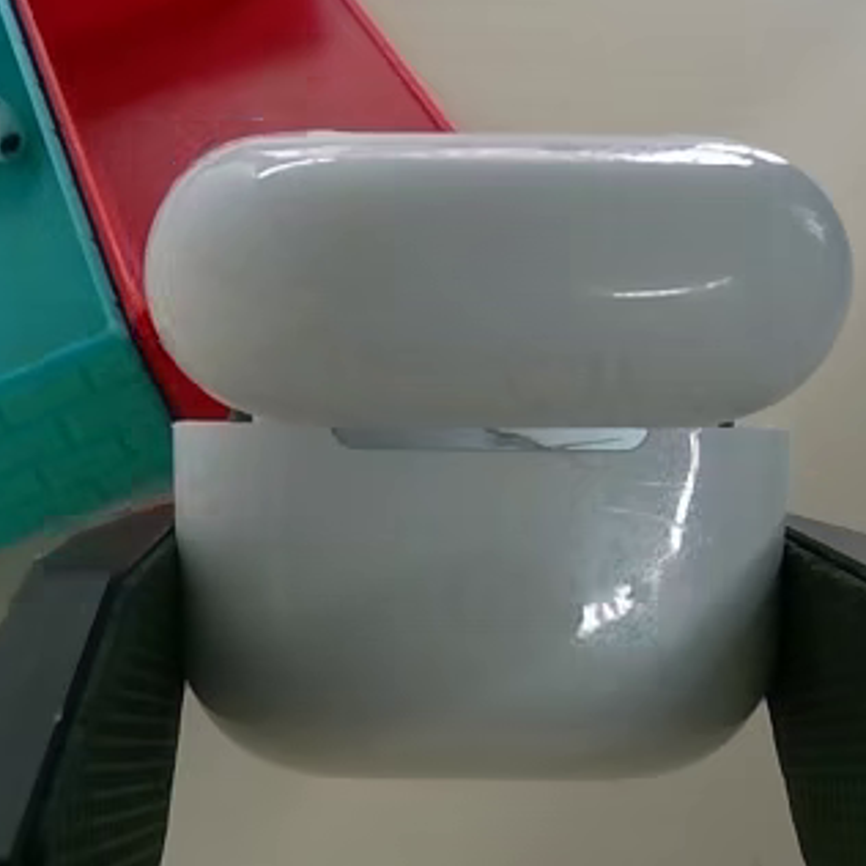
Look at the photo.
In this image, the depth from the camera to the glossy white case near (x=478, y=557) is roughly 0.08 metres.
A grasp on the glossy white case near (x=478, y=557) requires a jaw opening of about 0.03 metres.
